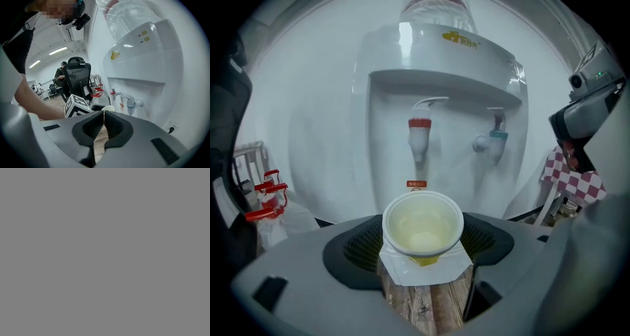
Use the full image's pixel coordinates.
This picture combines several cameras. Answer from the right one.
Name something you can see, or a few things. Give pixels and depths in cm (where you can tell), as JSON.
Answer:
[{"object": "blue tap", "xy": [496, 139], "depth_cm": 10.3}, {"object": "paper cup", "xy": [423, 226]}, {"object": "red tap", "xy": [419, 136], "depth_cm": 9.4}]

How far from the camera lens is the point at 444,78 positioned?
0.307 ft

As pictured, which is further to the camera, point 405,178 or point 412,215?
point 405,178

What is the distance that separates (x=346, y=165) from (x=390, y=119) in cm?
11.6

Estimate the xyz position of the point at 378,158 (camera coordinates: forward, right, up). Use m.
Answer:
(0.129, -0.058, 0.012)

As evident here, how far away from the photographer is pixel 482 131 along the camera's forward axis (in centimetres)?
13.6

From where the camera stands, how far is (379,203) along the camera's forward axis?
0.151 m

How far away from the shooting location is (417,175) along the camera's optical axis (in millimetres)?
153

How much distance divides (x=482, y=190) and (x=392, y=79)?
229mm

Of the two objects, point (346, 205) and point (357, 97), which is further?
point (346, 205)

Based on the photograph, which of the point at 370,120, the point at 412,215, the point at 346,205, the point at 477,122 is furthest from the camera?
the point at 346,205

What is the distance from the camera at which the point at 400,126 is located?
120mm

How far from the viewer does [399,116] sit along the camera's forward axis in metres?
0.114

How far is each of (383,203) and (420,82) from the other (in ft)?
0.608

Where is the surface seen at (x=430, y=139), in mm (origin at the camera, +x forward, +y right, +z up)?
(138, 13, 41)

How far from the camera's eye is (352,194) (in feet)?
0.562

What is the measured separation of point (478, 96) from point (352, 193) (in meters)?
0.276

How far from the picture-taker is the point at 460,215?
0.231 feet
